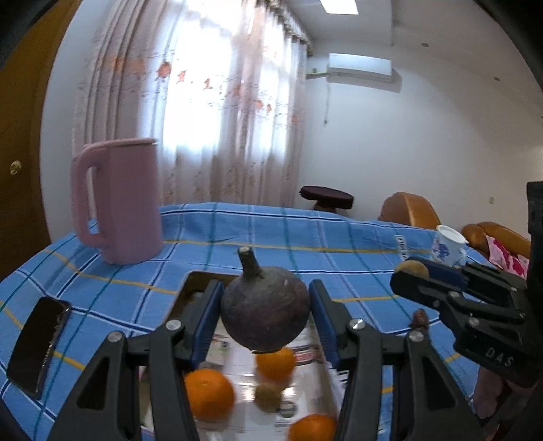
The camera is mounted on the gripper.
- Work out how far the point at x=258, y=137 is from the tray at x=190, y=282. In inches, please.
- ~66.7 inches
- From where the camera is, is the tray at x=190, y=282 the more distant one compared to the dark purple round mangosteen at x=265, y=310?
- Yes
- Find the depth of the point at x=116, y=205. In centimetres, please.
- ~27.2 centimetres
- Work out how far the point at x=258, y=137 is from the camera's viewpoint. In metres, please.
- ~1.688 metres
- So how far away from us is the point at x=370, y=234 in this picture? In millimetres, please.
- ~460 millimetres
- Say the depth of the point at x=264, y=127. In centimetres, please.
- ~174.1 centimetres
